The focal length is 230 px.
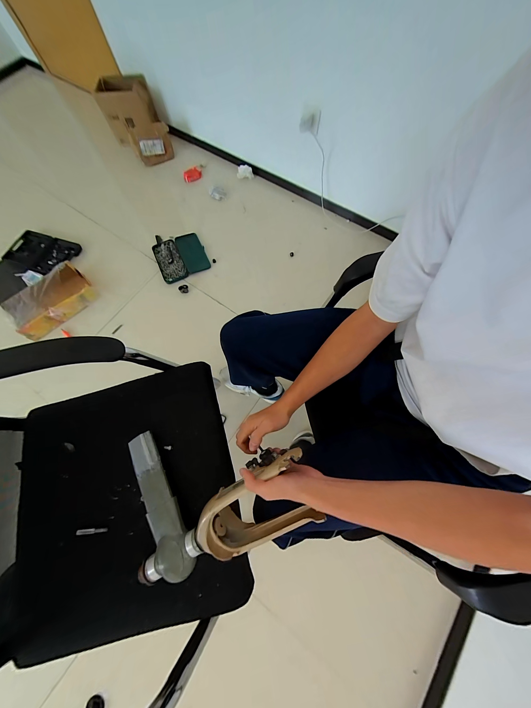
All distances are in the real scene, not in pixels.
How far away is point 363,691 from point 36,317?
1768 mm

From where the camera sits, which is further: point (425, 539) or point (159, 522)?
point (159, 522)

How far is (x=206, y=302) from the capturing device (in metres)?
1.148

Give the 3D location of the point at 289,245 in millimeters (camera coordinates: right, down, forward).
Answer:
(123, -567, 1217)

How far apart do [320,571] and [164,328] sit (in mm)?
1200

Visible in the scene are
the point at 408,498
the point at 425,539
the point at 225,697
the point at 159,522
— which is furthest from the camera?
the point at 225,697

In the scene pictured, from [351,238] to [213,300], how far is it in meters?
0.774

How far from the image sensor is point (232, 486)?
15.40 inches

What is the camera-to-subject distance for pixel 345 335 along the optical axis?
1.381 feet

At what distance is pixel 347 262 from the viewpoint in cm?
119.8

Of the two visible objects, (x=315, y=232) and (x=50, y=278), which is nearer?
(x=50, y=278)

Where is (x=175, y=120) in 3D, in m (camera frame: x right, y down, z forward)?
(-0.480, -1.241, 1.238)

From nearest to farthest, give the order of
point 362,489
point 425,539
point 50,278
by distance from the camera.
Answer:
1. point 425,539
2. point 362,489
3. point 50,278

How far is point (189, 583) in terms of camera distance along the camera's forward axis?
416mm

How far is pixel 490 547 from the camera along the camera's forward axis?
0.236 metres

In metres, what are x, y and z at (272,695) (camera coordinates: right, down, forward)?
(0.020, 1.035, 0.707)

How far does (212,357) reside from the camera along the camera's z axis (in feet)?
4.232

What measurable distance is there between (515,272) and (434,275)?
69 mm

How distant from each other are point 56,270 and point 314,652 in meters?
1.727

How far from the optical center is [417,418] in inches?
16.18

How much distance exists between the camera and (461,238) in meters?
0.221

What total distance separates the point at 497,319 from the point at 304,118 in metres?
1.215

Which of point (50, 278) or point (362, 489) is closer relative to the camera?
point (362, 489)
